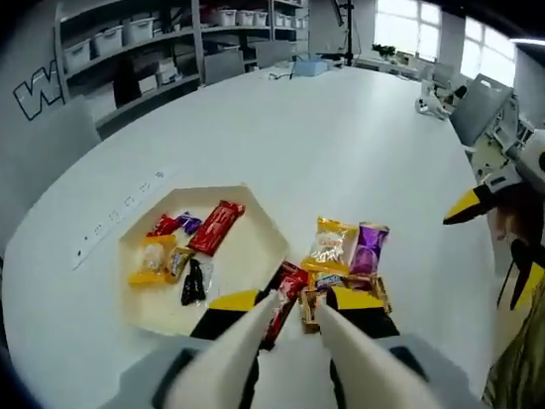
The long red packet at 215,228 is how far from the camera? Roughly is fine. About 0.24 m.
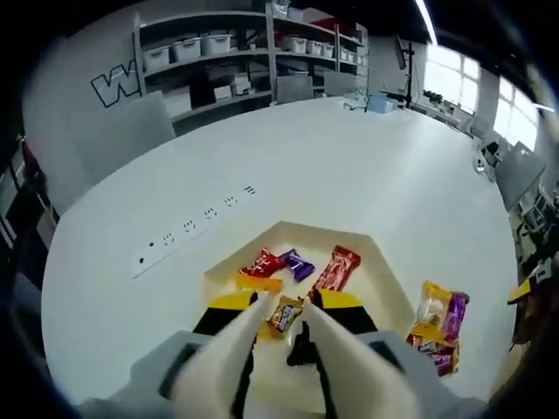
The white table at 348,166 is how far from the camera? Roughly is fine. About 0.38 m.
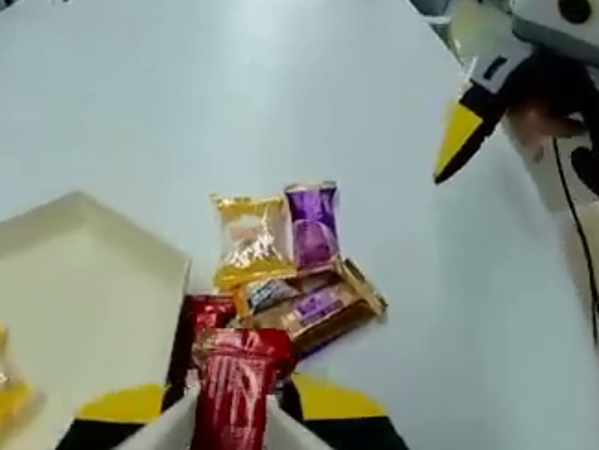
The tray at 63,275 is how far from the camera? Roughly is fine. About 0.23 m.
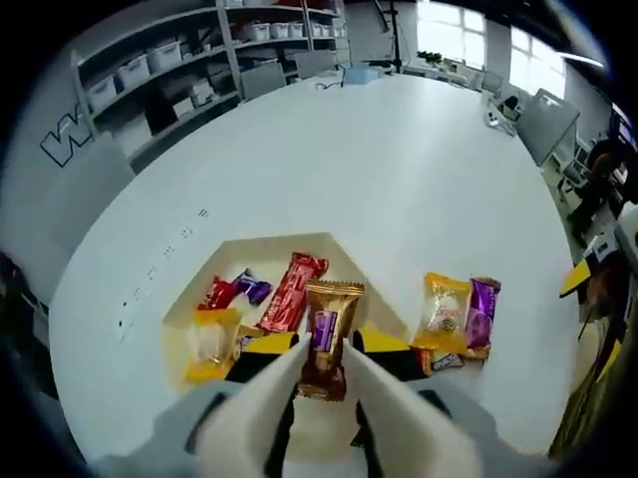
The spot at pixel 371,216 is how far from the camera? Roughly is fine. About 0.24 m.
